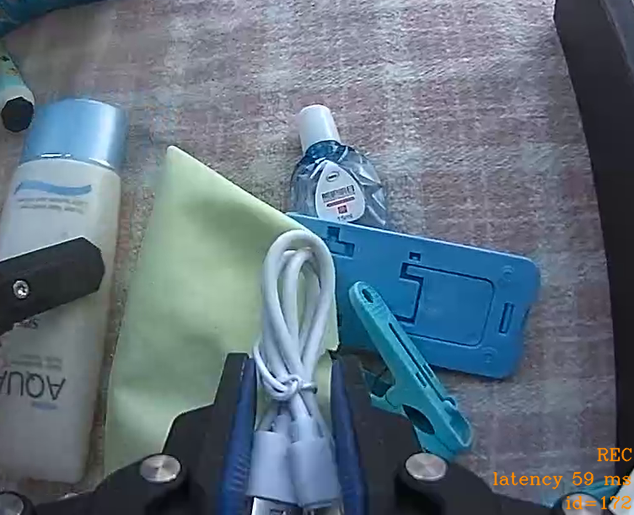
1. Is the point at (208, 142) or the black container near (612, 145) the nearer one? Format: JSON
{"estimate": "black container near (612, 145)"}
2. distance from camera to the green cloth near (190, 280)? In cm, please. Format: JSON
{"estimate_cm": 14.3}
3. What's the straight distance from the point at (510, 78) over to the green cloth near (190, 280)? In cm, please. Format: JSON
{"estimate_cm": 13.6}
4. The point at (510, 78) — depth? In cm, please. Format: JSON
{"estimate_cm": 17.8}
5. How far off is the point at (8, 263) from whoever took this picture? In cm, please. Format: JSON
{"estimate_cm": 12.9}
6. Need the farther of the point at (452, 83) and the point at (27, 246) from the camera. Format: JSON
{"estimate": "point at (452, 83)"}
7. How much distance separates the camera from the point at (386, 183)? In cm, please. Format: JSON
{"estimate_cm": 17.3}
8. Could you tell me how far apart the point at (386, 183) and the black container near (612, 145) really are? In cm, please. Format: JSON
{"estimate_cm": 7.6}
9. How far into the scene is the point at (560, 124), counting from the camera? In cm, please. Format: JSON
{"estimate_cm": 16.8}
